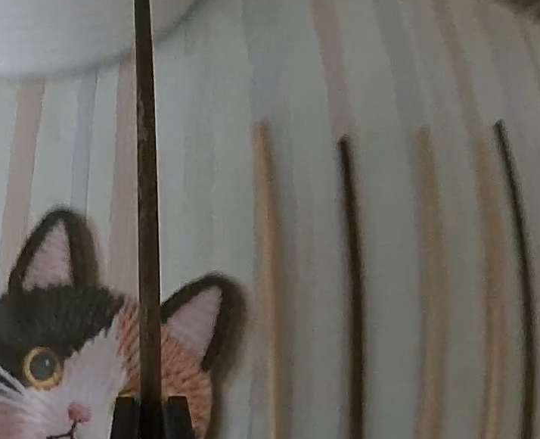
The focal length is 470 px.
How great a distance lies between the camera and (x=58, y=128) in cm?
17.9

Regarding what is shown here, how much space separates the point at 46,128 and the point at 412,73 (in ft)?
0.62

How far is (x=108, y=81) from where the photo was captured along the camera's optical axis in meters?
0.19

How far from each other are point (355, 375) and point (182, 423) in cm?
10.8

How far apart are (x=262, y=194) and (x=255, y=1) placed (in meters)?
0.11

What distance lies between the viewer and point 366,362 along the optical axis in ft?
0.63

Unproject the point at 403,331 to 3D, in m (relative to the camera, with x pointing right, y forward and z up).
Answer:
(0.062, 0.201, -0.048)

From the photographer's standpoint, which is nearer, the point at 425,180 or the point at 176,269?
the point at 176,269

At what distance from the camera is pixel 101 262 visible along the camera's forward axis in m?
0.17

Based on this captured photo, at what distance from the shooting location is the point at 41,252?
6.47 inches

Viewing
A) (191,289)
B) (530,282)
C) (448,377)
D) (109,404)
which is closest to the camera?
(109,404)

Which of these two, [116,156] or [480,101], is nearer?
[116,156]

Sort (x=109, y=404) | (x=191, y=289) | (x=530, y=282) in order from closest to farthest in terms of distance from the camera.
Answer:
(x=109, y=404)
(x=191, y=289)
(x=530, y=282)

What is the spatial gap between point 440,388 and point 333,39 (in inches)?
6.99

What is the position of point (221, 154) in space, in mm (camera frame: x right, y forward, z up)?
(-20, 196, 28)

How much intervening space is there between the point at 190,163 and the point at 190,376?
0.285 feet

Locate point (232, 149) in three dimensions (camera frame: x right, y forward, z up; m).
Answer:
(-0.015, 0.198, 0.030)

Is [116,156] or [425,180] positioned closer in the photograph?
[116,156]

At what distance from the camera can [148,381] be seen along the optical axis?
0.363 ft

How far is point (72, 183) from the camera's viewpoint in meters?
0.17

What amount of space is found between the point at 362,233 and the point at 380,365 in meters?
0.06

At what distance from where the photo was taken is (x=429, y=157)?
0.23 meters

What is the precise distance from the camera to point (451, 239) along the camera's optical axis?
0.22 meters
